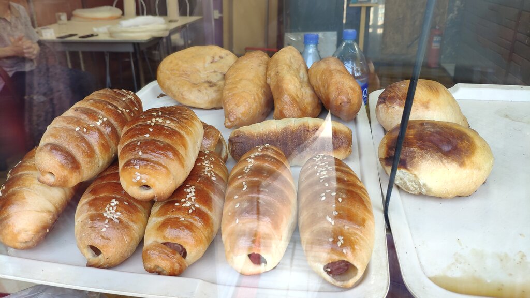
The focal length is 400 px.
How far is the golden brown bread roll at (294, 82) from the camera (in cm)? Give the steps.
Opposite edges: (286, 45), (299, 117)
Actual size ~ 10.0 cm
Apparent size = sqrt((299 - 286)**2 + (117 - 45)**2) = 73 px
Distance from the camera = focal length * actual size / apparent size = 400 * 10.0 / 73 = 54.8 cm
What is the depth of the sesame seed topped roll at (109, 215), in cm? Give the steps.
Opposite edges: (85, 265), (152, 205)
Actual size ~ 7.7 cm
Apparent size = sqrt((152 - 85)**2 + (265 - 205)**2) = 90 px
Distance from the camera = focal length * actual size / apparent size = 400 * 7.7 / 90 = 34.2 cm
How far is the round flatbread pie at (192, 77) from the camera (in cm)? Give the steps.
Opposite edges: (159, 64), (233, 63)
Actual size ~ 11.6 cm
Apparent size = sqrt((233 - 159)**2 + (64 - 63)**2) = 74 px
Distance from the camera = focal length * actual size / apparent size = 400 * 11.6 / 74 = 62.7 cm
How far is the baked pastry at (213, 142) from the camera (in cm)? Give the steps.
Opposite edges: (201, 121), (226, 162)
Actual size ~ 5.6 cm
Apparent size = sqrt((226 - 201)**2 + (162 - 121)**2) = 48 px
Distance from the camera = focal length * actual size / apparent size = 400 * 5.6 / 48 = 46.7 cm
